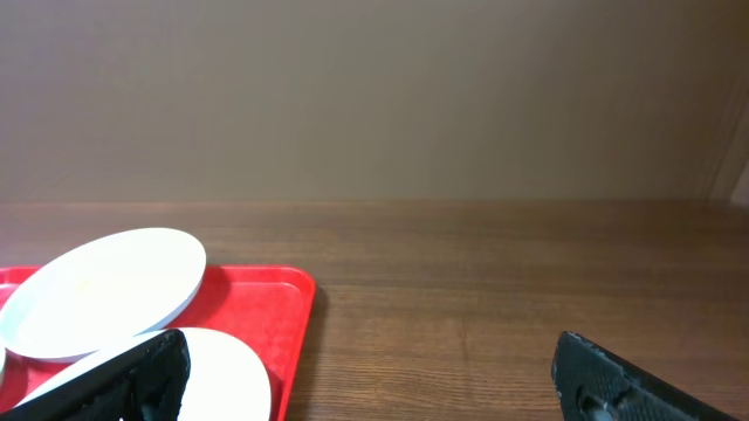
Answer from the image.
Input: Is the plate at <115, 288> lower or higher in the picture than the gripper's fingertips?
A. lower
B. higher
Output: B
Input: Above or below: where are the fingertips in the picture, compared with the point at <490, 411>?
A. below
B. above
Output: B
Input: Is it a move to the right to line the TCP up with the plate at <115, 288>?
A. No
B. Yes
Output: A
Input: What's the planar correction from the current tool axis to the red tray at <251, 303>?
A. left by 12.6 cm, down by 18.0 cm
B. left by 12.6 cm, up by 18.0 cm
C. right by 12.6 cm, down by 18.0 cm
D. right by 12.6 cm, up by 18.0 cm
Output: A
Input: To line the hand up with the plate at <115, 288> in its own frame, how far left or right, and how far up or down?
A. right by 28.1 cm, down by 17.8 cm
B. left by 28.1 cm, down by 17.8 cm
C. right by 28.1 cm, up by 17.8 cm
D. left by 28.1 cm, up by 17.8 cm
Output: B
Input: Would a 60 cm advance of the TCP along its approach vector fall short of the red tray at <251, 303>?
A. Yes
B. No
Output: B
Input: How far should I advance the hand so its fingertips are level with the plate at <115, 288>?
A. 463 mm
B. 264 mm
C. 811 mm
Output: B
